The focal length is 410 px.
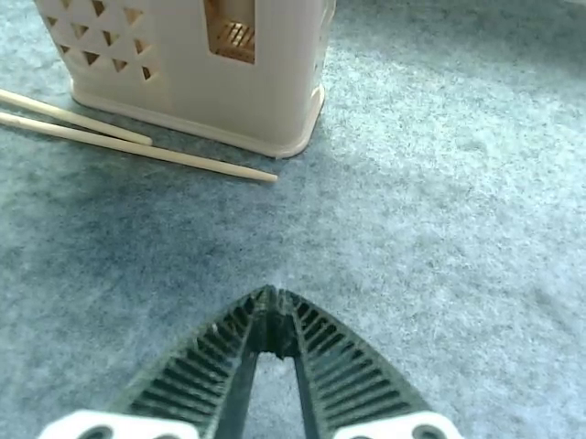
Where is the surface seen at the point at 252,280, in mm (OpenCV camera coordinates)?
(-24, 28, 190)

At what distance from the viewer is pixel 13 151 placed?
8.45 inches

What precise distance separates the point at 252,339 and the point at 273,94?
5.20 inches

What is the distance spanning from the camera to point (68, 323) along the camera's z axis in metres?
0.17

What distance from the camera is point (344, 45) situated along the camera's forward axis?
0.30 meters

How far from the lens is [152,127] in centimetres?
23.6

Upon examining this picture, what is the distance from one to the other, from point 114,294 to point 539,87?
1.006 ft

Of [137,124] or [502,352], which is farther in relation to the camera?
[137,124]

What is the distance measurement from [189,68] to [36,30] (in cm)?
14.6

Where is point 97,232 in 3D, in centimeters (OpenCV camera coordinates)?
(-9.7, 0.6, 19.5)

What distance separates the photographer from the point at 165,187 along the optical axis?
21.3 centimetres

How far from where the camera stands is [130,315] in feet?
0.58

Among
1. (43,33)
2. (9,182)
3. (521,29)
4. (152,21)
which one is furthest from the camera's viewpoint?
(521,29)

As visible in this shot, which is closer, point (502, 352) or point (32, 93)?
point (502, 352)

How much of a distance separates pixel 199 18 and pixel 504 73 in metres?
0.23

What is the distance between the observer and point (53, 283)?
17.9cm

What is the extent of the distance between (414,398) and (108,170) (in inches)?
7.53

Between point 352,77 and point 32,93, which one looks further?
point 352,77

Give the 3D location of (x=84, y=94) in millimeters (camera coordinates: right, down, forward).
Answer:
(-124, -71, 236)

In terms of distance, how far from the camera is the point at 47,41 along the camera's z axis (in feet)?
0.87

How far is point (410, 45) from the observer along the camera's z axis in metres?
0.31

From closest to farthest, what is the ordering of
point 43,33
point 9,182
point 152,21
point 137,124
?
point 152,21 → point 9,182 → point 137,124 → point 43,33
